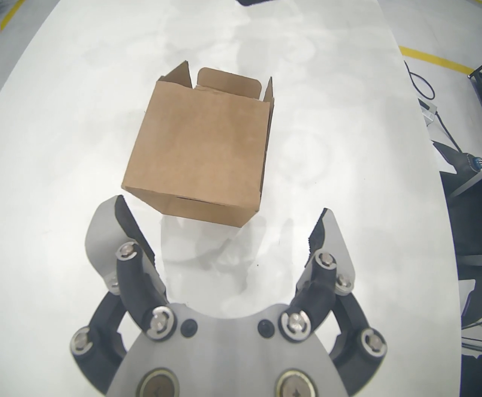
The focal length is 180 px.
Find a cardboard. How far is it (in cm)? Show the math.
Location: (196, 163)
Edge pixels: (139, 130), (265, 156)
Size in pixels = √((265 - 139)² + (156 - 130)²) = 129 px
Physical size ≈ 8.1 cm
Distance = focal length · physical size / size in pixels = 180 · 8.1 / 129 = 11.3 cm
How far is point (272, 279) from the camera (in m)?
0.171
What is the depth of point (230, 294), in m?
0.164
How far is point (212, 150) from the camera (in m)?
0.113
